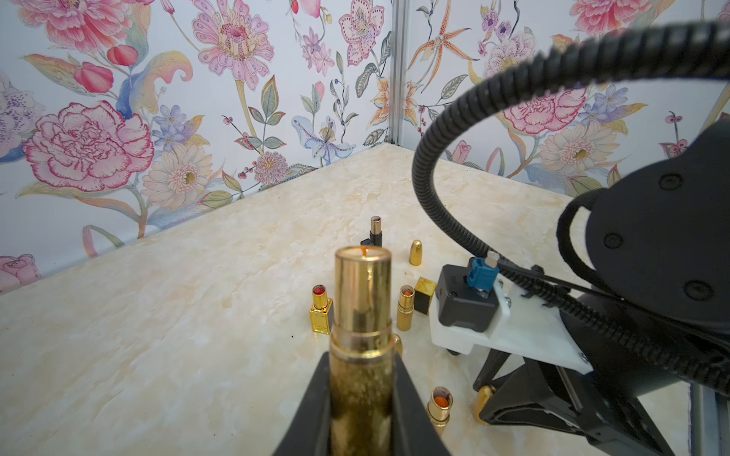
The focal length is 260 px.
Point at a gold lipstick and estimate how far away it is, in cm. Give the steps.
Position in the image: (361, 342)
Endpoints: (329, 351), (394, 351)
Apparent span = 394 - 329 = 65 px
Real span ~ 1.9 cm
Depth = focal length * real span / apparent span = 260 * 1.9 / 65 = 7.6 cm
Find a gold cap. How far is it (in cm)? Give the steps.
Position in the image: (363, 262)
Endpoints: (335, 288), (389, 289)
Apparent span = sqrt((389 - 335)**2 + (289 - 288)**2) = 54 px
Real span ~ 1.6 cm
Depth = focal length * real span / apparent span = 260 * 1.6 / 54 = 7.7 cm
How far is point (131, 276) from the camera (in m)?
0.406
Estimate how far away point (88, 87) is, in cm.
39.6
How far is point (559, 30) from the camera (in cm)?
53.5
